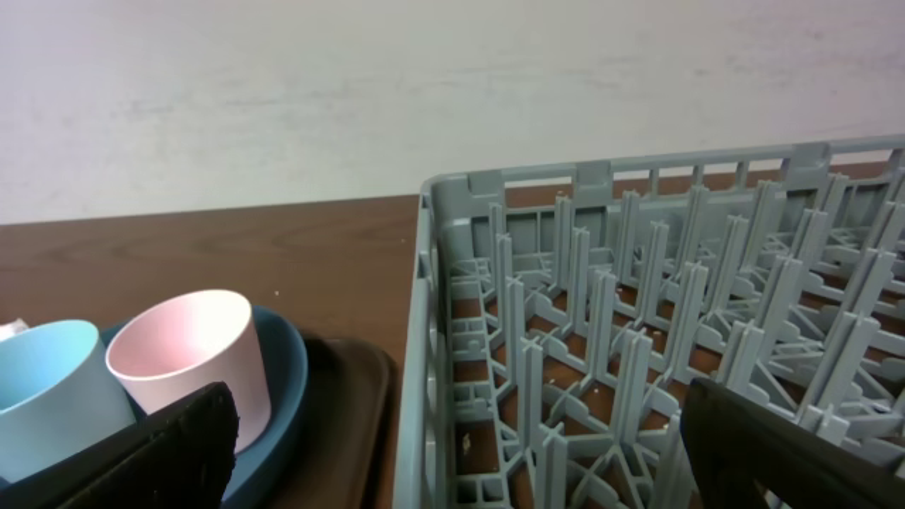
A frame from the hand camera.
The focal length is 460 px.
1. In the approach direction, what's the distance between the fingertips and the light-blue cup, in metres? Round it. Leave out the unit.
0.10
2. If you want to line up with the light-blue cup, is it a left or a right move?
left
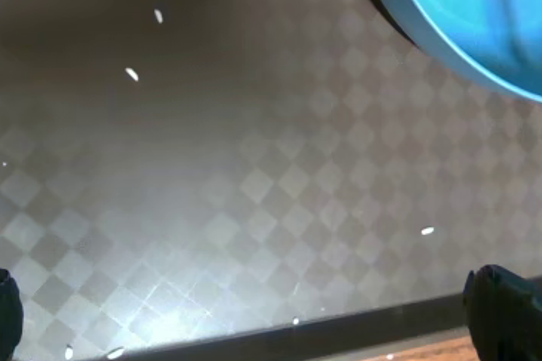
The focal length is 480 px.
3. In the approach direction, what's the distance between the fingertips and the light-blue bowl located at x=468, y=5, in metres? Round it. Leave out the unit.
0.18
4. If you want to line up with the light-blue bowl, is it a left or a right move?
right
